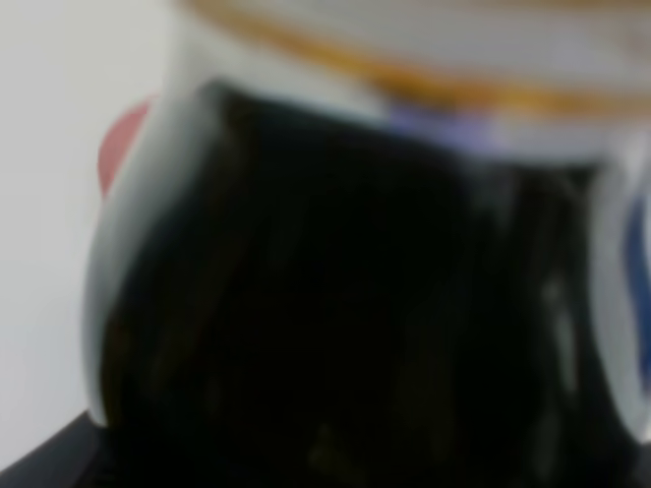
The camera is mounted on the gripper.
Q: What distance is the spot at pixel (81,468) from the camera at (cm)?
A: ~10.0cm
